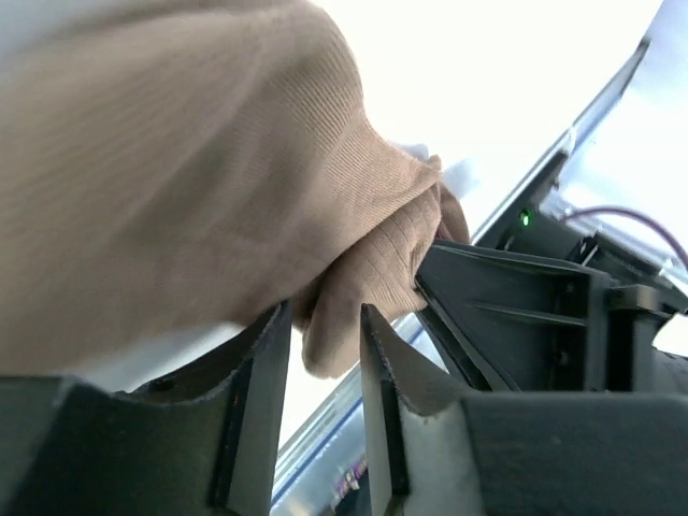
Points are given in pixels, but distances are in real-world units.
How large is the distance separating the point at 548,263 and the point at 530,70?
0.381 ft

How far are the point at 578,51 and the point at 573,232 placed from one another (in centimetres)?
16.9

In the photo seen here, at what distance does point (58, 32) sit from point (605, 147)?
2.339 feet

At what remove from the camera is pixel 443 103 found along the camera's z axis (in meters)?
0.169

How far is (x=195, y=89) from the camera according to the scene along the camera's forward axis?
8.1cm

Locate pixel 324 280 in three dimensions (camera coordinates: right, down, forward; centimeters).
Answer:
(-0.7, 0.7, 16.0)

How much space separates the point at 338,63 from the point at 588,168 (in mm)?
689

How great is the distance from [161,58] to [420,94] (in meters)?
0.101

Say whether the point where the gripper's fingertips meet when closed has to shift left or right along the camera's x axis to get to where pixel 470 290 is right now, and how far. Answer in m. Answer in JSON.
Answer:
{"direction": "right", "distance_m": 0.060}

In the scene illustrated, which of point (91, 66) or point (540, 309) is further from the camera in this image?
point (540, 309)

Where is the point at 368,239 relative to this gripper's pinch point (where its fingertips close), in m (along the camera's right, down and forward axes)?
(0.015, -0.026, 0.008)

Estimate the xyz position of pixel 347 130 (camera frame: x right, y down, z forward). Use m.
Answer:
(0.002, -0.037, 0.119)

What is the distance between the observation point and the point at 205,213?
10.4cm

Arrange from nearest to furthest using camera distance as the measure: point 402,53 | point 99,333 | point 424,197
1. point 99,333
2. point 402,53
3. point 424,197

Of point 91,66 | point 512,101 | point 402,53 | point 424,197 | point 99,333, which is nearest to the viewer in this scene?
point 91,66

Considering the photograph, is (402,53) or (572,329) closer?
(402,53)

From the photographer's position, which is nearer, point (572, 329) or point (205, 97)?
point (205, 97)

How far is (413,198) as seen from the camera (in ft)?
0.527

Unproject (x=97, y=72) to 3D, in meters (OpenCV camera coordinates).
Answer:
(-0.040, -0.030, 0.067)

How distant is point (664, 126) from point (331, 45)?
2.033ft

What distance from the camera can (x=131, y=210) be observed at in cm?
8.6

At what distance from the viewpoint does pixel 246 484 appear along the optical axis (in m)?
0.078

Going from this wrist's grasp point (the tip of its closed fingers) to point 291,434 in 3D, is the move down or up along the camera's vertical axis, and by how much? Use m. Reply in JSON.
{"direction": "down", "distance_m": 0.100}

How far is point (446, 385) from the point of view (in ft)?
0.257

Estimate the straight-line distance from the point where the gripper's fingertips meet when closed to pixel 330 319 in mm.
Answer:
7

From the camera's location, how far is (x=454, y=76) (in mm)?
163

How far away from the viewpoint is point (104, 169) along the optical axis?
0.250 feet
